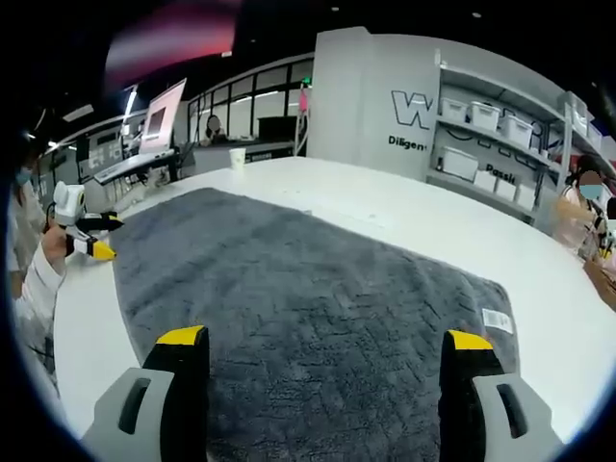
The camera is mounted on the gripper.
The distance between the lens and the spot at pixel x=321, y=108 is 8 feet.
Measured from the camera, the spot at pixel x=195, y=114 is 16 feet away.
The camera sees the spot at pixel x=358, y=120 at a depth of 8 feet.
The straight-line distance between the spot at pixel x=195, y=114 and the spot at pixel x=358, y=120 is 19 feet.
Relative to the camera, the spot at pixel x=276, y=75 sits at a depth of 10 feet.
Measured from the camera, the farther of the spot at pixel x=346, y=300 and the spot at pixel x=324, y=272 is the spot at pixel x=324, y=272.
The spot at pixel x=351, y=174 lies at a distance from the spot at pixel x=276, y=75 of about 13 feet.
